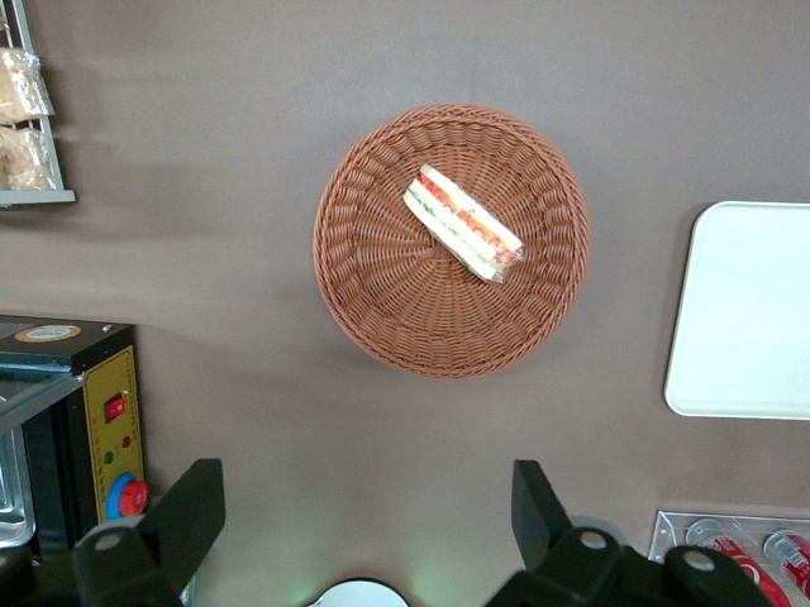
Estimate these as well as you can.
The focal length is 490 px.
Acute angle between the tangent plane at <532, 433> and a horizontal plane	0°
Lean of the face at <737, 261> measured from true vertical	89°
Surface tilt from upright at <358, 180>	30°
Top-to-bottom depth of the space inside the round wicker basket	5.0 centimeters
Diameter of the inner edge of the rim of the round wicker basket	27.3 centimeters
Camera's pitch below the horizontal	76°
